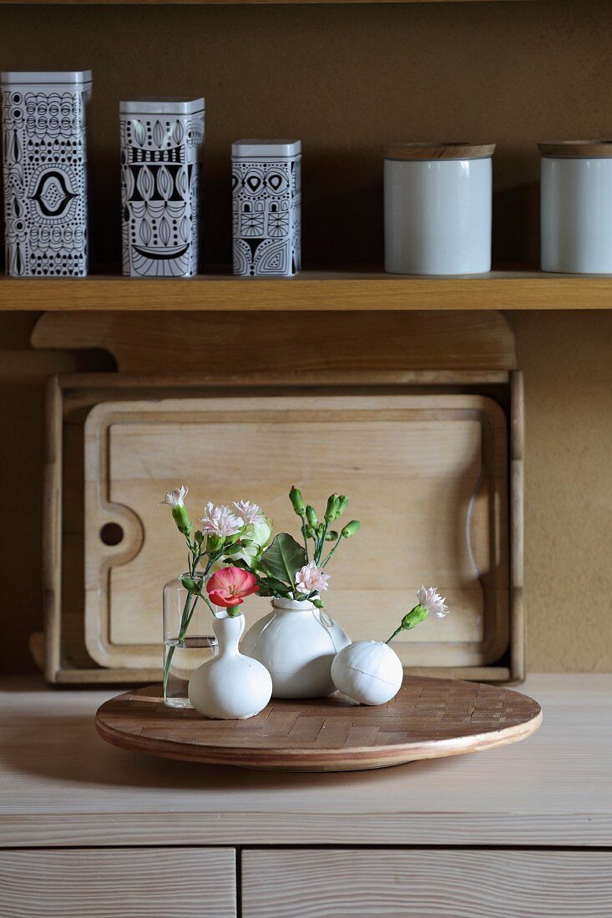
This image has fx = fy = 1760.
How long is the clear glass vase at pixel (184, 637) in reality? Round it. 0.1 m
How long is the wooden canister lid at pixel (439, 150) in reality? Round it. 0.1 m
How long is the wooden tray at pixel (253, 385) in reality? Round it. 0.4 m
